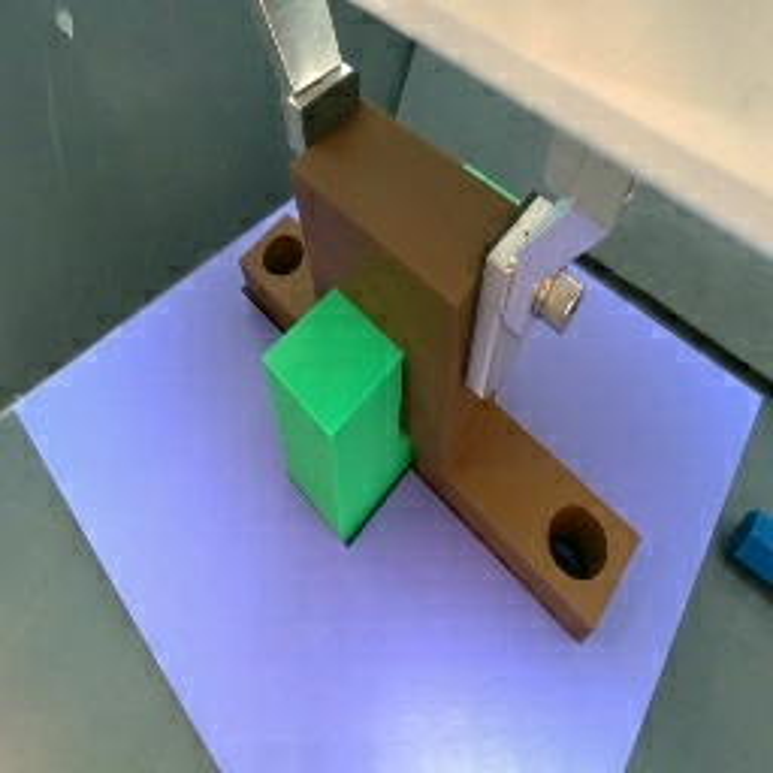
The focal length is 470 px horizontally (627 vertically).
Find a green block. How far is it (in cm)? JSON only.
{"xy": [333, 375], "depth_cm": 13.6}
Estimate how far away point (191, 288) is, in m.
0.225
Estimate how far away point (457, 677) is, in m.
0.149
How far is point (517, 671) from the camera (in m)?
0.151
